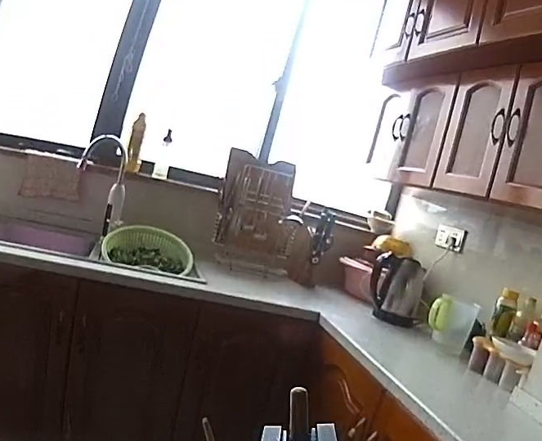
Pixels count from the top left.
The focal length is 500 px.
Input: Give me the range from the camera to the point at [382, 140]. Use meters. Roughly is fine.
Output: About 2.05 m
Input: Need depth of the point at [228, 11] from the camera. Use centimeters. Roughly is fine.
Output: About 212 cm
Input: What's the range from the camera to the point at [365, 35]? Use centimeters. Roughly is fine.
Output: About 221 cm
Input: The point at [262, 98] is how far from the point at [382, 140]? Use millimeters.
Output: About 554 mm
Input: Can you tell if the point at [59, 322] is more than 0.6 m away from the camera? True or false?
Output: True
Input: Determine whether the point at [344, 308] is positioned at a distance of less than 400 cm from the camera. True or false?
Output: True
